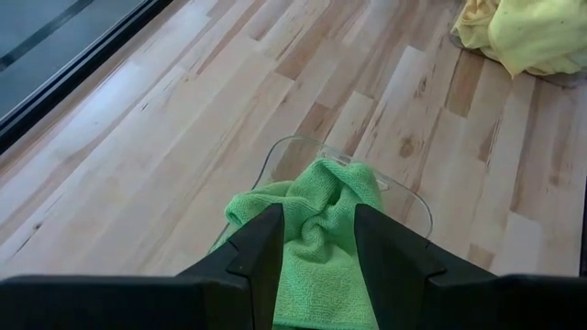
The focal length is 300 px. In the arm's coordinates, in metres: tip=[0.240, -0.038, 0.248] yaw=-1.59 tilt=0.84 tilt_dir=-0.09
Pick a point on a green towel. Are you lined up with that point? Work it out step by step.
Green towel: pixel (323, 302)
Where the gripper would land if lowered straight down: (294, 277)
Error right in the picture ≈ 0.022 m
Error up in the picture ≈ -0.019 m
Picture right, in the arm's axes = (cos(yaw), sin(yaw)) = (cos(-1.59), sin(-1.59)) = (-0.019, -1.000)
Picture up, in the arm's axes = (-sin(yaw), cos(yaw)) = (1.000, -0.019)
Move = error right · picture right + error up · picture up = 0.022 · (-0.019, -1.000) + (-0.019) · (1.000, -0.019) = (-0.019, -0.022) m
Target = tip + move = (0.240, -0.038) + (-0.019, -0.022) = (0.221, -0.060) m
Distance to move = √((-0.019)² + (-0.022)²) = 0.029 m
Lined up (within 0.02 m)? 0.029 ≥ 0.02, so no
